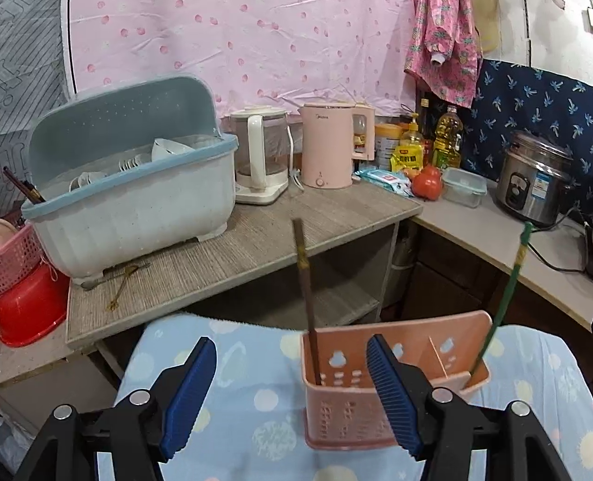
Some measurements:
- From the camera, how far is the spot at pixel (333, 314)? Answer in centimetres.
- 85 centimetres
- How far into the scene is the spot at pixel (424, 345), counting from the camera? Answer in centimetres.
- 25 centimetres
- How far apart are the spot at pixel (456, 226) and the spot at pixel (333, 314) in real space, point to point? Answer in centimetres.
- 44 centimetres
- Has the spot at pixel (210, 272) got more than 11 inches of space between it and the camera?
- Yes
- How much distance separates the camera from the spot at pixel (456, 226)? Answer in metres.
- 0.65 metres
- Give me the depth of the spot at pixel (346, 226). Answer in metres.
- 0.59 metres
